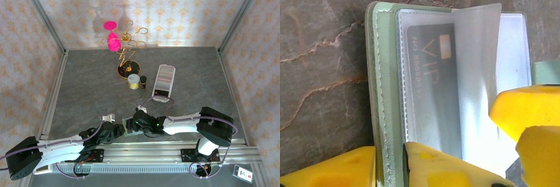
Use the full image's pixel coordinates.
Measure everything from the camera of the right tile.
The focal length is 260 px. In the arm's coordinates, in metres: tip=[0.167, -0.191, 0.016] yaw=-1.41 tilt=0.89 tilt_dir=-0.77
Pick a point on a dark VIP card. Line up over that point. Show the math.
Dark VIP card: pixel (432, 81)
Where the gripper would land: (388, 156)
Offset right in the picture ~ 0.025 m
Offset up in the picture ~ 0.026 m
Picture right, in the arm's axes = (cos(yaw), sin(yaw)) = (cos(-1.41), sin(-1.41)) = (0.160, -0.987)
Picture up, in the arm's axes = (-sin(yaw), cos(yaw)) = (0.987, 0.160)
Move = offset right * picture right + offset up * picture up = 0.025 * (0.160, -0.987) + 0.026 * (0.987, 0.160) = (0.030, -0.021) m
Target = tip + move = (0.167, -0.191) + (0.030, -0.021) = (0.197, -0.212) m
Distance to move = sqrt(0.030**2 + (-0.021)**2) = 0.037 m
Lined up already (within 0.02 m)? 0.037 >= 0.02, so no
